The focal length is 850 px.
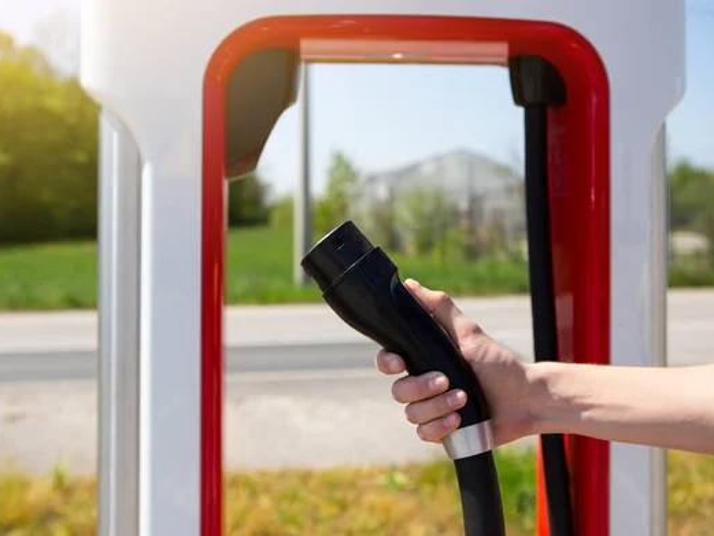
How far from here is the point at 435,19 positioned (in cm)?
85

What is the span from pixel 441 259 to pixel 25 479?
9655 millimetres

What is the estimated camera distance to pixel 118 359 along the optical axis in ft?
2.81

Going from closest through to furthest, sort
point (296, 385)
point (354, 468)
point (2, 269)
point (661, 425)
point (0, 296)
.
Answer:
point (661, 425) → point (354, 468) → point (296, 385) → point (0, 296) → point (2, 269)

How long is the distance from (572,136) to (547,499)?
402 millimetres

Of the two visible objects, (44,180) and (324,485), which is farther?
(44,180)

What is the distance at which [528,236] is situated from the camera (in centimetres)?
97

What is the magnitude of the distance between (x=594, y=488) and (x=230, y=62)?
575 millimetres

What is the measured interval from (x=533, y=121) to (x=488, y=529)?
46cm

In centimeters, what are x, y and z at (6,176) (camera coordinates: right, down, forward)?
(-593, -155, 1432)

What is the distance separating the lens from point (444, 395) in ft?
2.53

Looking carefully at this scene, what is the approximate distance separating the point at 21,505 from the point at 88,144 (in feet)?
24.7

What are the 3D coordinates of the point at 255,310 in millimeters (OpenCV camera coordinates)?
(-1169, 490, 9787)

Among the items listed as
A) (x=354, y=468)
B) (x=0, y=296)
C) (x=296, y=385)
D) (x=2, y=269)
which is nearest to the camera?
(x=354, y=468)

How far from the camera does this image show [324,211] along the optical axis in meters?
12.4

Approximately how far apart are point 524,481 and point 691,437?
276cm

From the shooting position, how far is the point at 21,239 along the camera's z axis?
14901 mm

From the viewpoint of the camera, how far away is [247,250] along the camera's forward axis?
1459 cm

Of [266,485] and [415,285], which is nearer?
[415,285]

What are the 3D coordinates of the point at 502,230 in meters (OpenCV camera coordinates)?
(2.21, -0.56, 12.97)

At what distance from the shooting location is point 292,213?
15.5 meters

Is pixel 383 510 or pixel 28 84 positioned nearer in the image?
pixel 383 510

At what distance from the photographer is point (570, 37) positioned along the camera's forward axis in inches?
33.9
